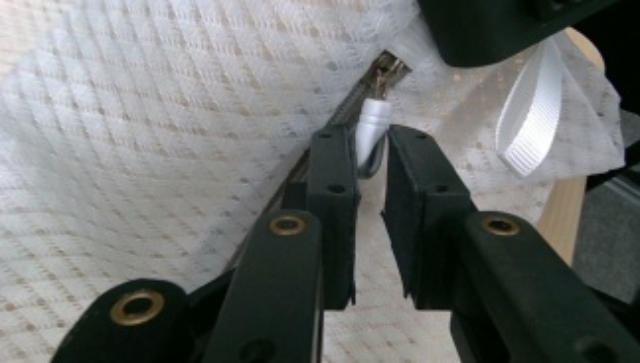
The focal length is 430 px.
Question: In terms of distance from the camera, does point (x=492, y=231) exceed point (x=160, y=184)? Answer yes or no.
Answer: no

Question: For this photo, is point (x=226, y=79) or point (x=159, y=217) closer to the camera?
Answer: point (x=226, y=79)

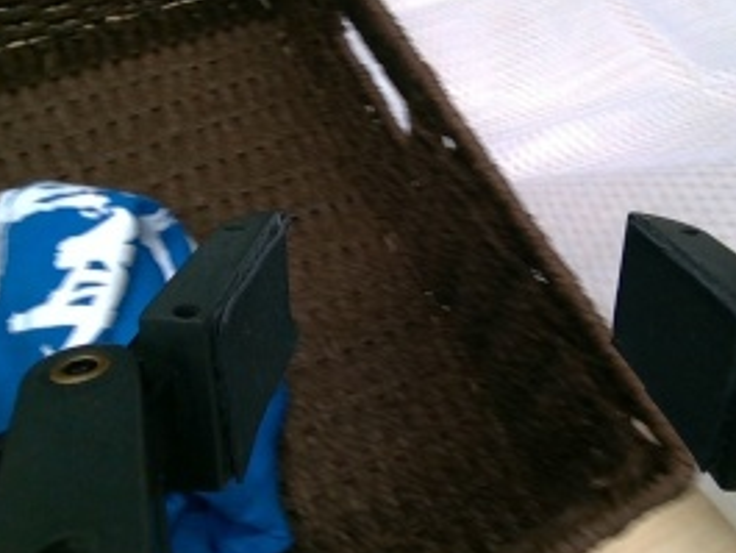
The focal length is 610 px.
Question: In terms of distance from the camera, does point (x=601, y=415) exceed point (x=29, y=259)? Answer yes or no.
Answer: no

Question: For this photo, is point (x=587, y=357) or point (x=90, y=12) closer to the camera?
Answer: point (x=587, y=357)

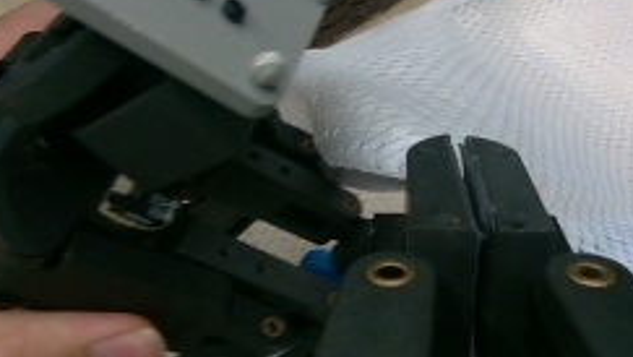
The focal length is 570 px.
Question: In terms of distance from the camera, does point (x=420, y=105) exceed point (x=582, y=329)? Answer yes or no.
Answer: yes

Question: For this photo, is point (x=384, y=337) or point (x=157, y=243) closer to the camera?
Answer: point (x=384, y=337)

